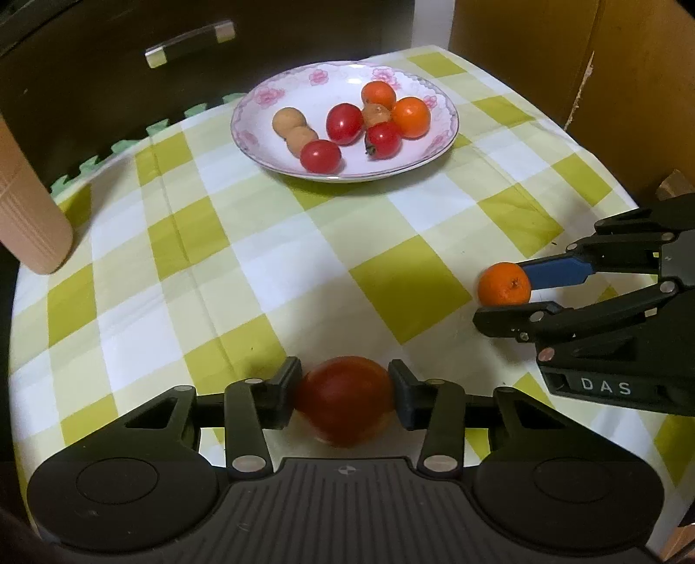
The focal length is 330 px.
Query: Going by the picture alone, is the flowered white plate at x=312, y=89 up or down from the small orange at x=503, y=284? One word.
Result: up
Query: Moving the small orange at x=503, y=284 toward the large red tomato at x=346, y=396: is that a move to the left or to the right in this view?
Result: left
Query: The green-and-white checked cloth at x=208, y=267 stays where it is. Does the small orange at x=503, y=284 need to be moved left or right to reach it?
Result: left
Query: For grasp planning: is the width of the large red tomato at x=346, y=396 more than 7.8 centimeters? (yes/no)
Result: no
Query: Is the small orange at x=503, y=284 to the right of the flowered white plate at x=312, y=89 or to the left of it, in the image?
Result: right
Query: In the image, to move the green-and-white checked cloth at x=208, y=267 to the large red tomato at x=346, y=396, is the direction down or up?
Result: down
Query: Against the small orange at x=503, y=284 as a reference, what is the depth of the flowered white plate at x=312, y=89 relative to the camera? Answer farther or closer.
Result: farther
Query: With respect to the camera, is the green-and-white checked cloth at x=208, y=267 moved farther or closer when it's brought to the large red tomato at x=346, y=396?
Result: closer
